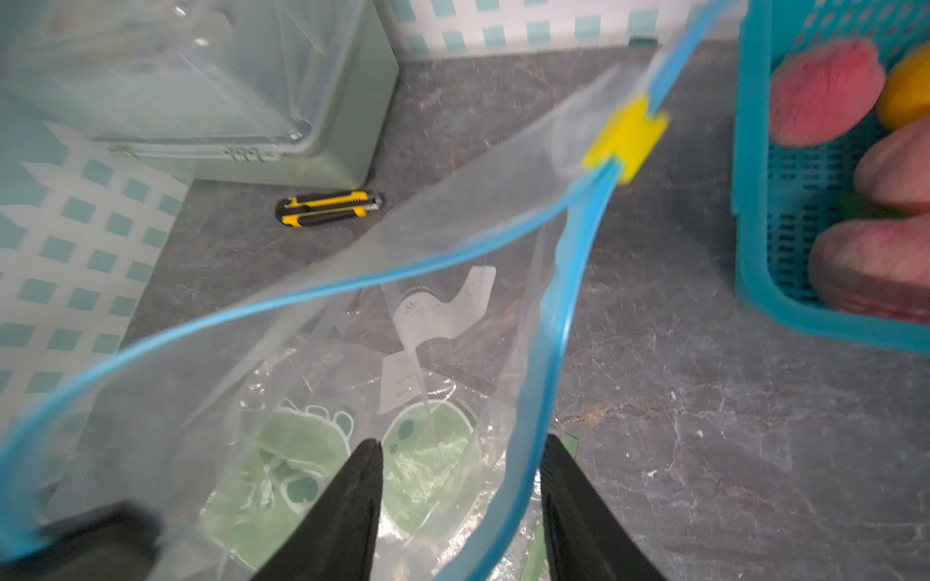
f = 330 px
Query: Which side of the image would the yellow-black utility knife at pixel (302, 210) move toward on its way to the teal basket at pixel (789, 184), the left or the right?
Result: Right
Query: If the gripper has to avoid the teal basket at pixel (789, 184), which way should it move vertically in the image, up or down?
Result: Down
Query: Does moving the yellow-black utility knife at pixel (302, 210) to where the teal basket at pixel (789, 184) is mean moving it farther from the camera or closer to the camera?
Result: Closer
